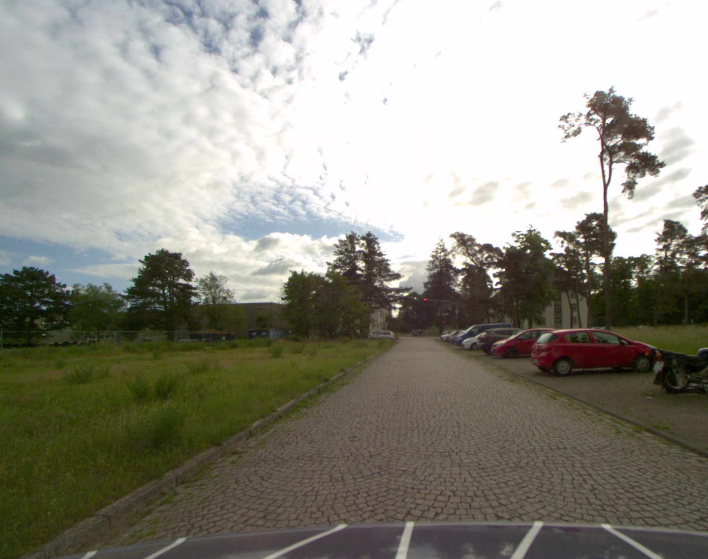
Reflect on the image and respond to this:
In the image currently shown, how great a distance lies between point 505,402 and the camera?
7.88 meters

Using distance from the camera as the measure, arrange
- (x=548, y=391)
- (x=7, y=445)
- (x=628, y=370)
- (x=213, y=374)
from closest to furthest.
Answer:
(x=7, y=445) → (x=548, y=391) → (x=628, y=370) → (x=213, y=374)

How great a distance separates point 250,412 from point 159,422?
182 cm

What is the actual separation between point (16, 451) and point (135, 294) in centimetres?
8218

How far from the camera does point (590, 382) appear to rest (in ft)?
34.0

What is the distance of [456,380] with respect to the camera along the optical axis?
1158 cm

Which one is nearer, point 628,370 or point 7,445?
point 7,445

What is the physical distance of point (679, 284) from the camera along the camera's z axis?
217ft

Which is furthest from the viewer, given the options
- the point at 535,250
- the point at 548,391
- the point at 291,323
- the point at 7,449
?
the point at 535,250

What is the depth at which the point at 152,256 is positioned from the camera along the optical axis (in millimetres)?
85883

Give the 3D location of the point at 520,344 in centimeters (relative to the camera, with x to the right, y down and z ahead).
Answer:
(857, 325, 1810)

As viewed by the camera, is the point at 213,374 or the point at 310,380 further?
the point at 213,374

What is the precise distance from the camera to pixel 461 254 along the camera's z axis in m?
68.2

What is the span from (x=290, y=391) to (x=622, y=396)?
8.22 m

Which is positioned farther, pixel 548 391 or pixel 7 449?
pixel 548 391

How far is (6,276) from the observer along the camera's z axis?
88.5 metres

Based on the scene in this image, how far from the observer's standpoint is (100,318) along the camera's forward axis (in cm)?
8435

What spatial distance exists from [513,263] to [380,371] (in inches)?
1633

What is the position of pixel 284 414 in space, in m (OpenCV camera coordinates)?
(-1.34, 2.72, 7.61)

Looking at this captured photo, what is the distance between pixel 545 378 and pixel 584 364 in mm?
1528

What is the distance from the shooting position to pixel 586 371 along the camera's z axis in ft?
34.8

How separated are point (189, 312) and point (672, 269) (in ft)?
322

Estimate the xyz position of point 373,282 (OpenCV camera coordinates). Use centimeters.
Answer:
(424, 58, 7113)
